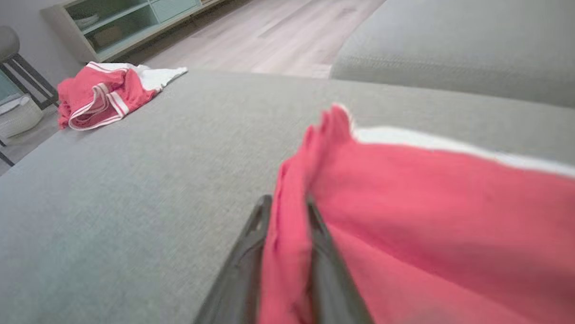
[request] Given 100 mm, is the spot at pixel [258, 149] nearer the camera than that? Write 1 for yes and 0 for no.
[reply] 0
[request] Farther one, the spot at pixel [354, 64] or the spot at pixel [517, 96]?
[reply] the spot at pixel [354, 64]
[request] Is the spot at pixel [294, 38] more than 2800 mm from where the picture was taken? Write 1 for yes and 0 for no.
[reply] 0
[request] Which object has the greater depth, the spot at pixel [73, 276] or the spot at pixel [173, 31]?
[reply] the spot at pixel [173, 31]
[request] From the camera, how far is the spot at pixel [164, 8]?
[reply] 1835 mm
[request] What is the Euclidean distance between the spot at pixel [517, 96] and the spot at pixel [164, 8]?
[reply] 2241 mm
